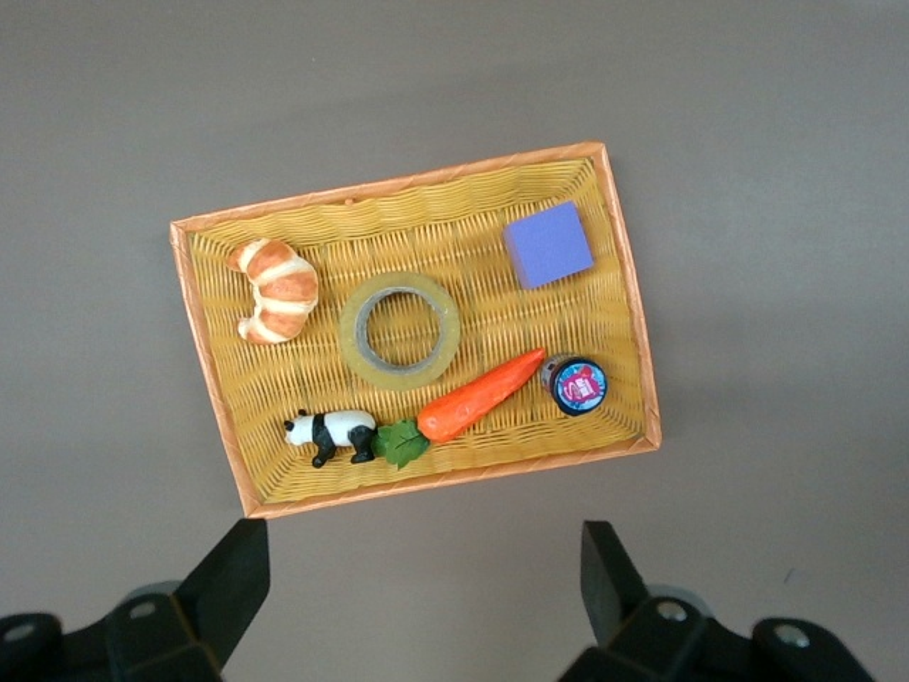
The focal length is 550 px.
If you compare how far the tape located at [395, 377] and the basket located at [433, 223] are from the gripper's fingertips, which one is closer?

tape

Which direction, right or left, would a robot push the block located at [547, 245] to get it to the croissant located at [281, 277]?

left

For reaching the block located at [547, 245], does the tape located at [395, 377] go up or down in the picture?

up

